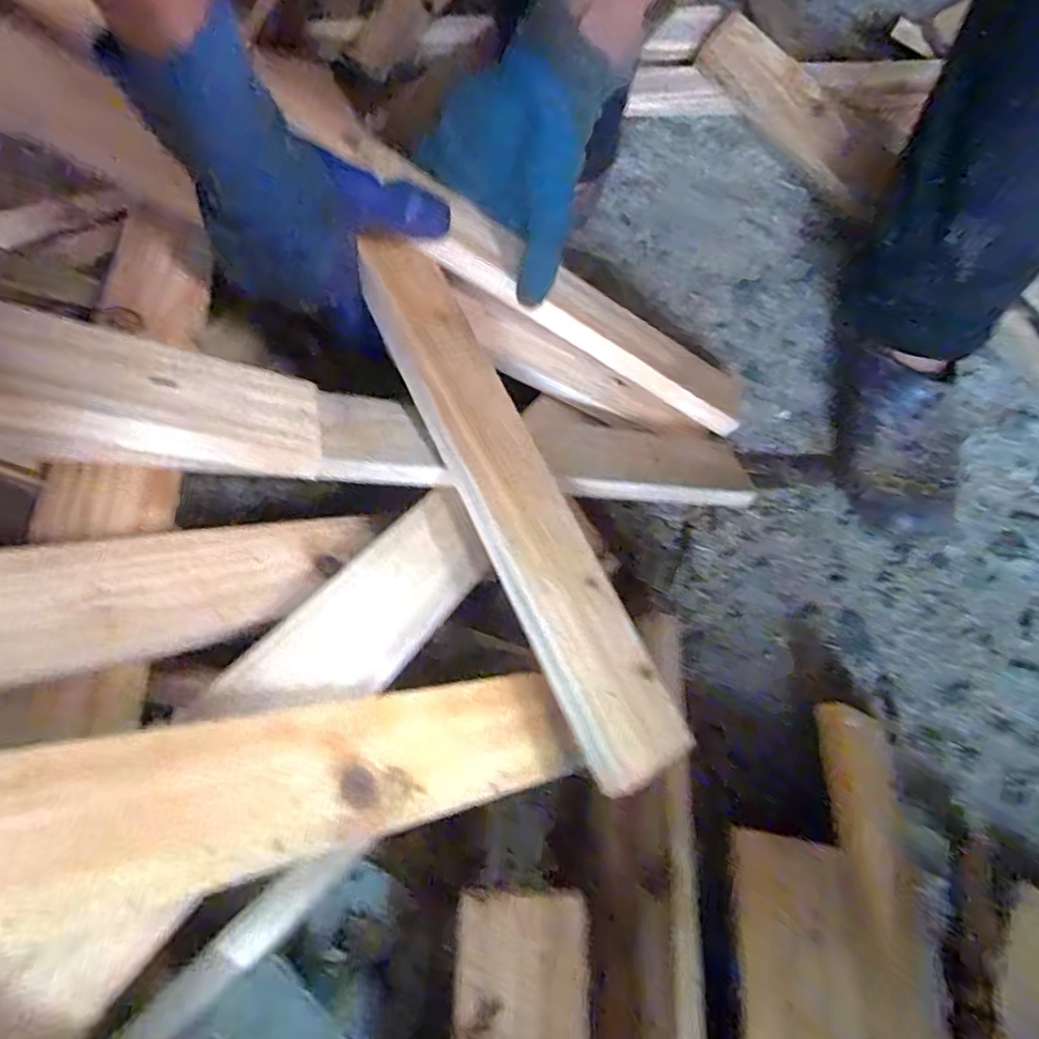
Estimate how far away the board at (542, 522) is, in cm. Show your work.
Edge pixels: (383, 241), (652, 777)
True span ≈ 32.3 cm
Span in pixels = √((652 - 383)² + (777 - 241)²) = 600 px
Focal length ≈ 600 px
Depth = focal length × true span / span in pixels = 600 × 32.3 / 600 = 32.3 cm
